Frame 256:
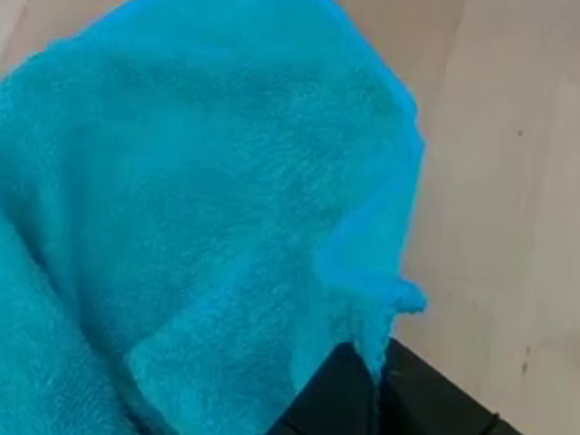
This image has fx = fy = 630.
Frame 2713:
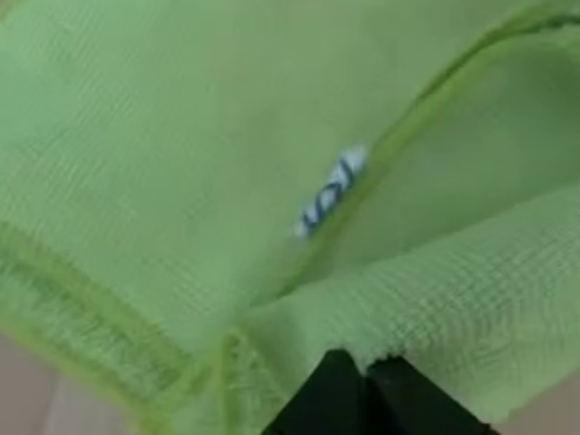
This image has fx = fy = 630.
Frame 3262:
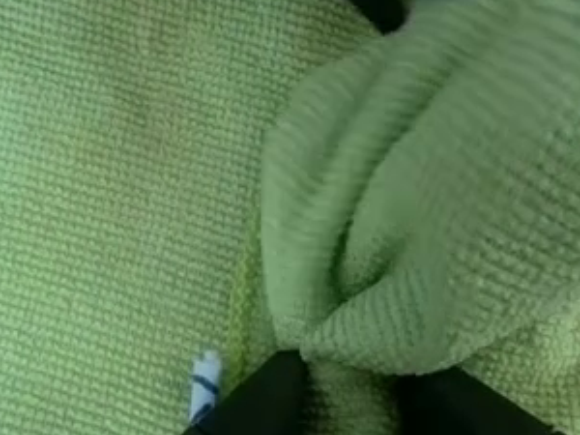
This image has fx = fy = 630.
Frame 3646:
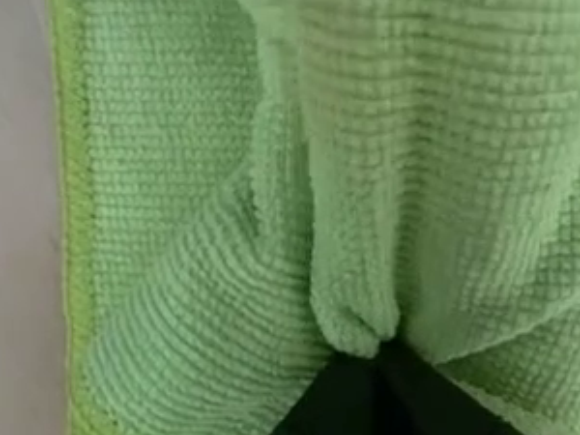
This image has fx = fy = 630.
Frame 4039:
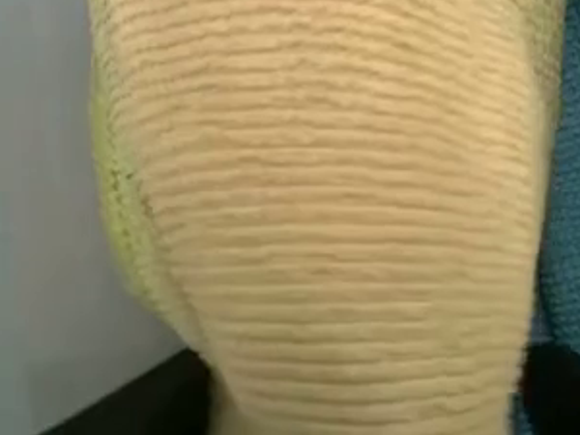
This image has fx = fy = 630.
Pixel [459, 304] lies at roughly 74mm from the camera.
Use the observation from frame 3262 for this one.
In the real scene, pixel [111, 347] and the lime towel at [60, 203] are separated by 30mm, point to point.
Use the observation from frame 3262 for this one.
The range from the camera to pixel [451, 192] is 80mm.
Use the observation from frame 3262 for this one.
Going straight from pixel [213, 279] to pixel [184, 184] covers 20mm.
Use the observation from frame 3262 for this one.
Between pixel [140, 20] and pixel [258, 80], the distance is 27mm.
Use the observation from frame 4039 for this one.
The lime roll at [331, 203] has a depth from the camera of 71mm.
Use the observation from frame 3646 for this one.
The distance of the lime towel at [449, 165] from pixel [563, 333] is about 36mm.
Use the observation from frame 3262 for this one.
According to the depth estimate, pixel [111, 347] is 113mm from the camera.
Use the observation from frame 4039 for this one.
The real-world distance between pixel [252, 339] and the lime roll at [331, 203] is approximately 19mm.
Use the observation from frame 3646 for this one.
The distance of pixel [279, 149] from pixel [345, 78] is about 16mm.
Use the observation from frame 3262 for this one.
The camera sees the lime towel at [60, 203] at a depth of 122mm.
